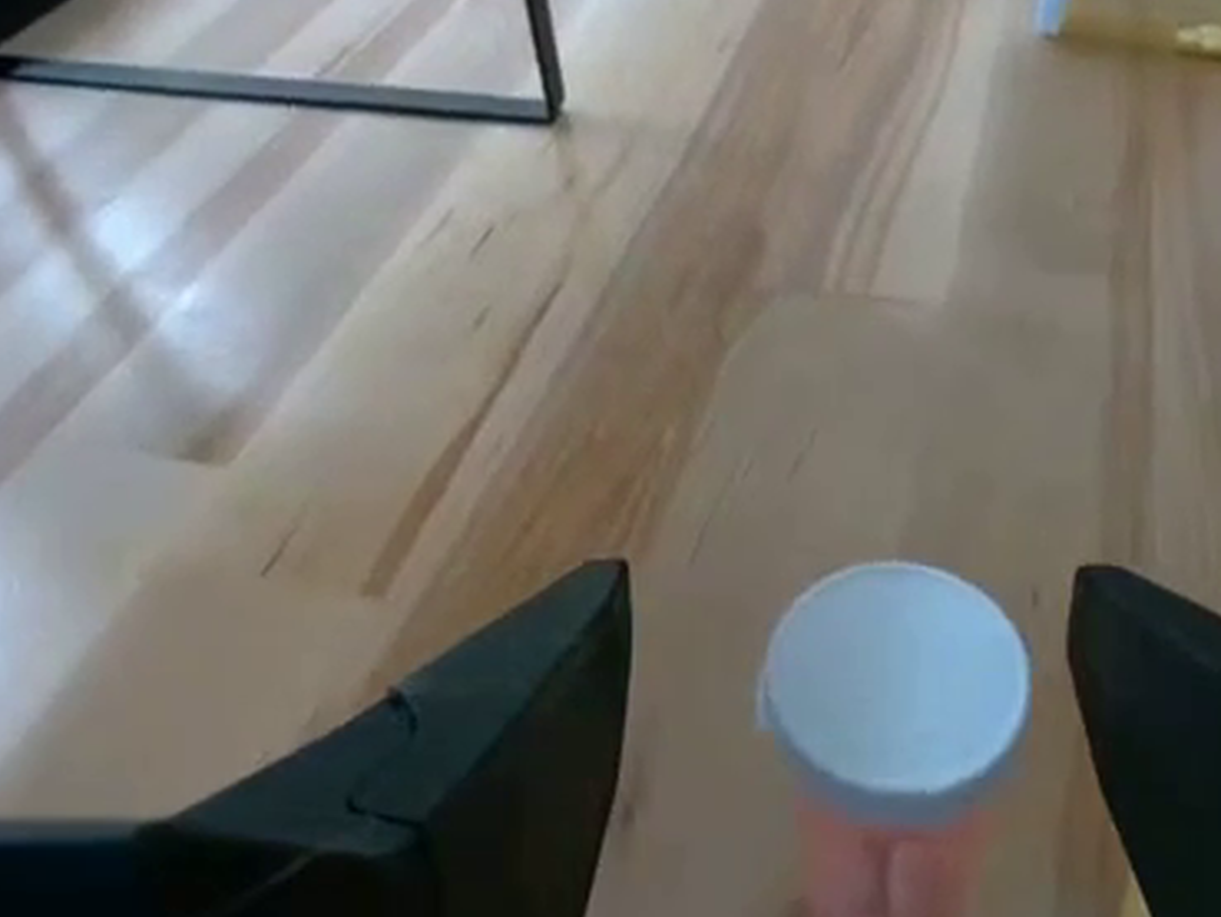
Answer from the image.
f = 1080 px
Q1. I'm curious how wide the white cap at [895, 673] is. Measure in millimetres.
A1. Measured across, the white cap at [895, 673] comes to 25 mm.

Q2. How far is the yellow bottle at [1116, 1] located from the white cap at [895, 673]? Measure in millimetres.
A2. Between the yellow bottle at [1116, 1] and the white cap at [895, 673], the distance is 270 mm.

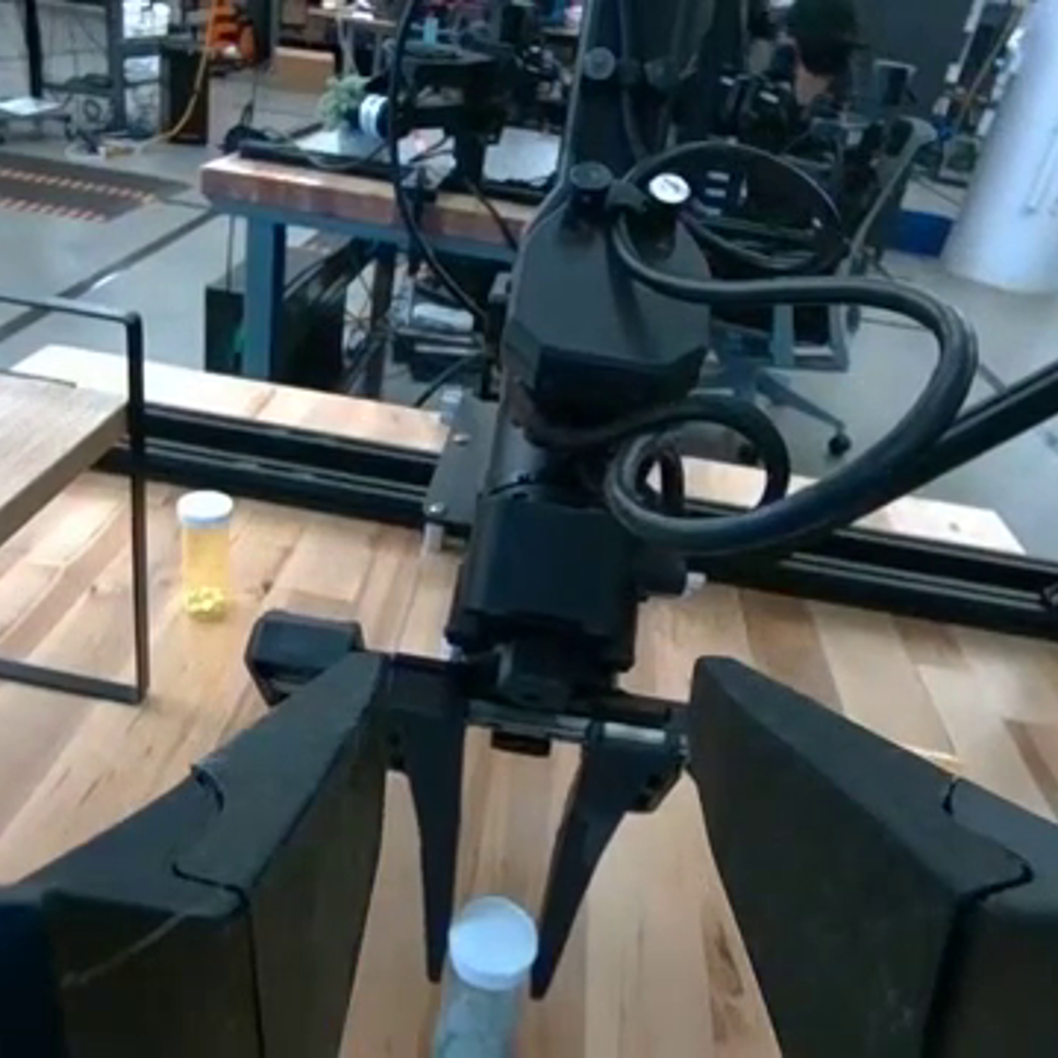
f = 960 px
Q3. How far is the white cap at [495, 930] located from the yellow bottle at [207, 509]? Measure in millimetres.
A3. Between the white cap at [495, 930] and the yellow bottle at [207, 509], the distance is 267 mm.

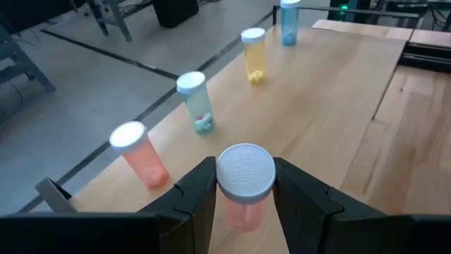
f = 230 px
Q4. How far is the blue bottle at [289, 11] located from the white cap at [244, 165]? Measure in millimetres.
A4. Between the blue bottle at [289, 11] and the white cap at [244, 165], the distance is 282 mm.

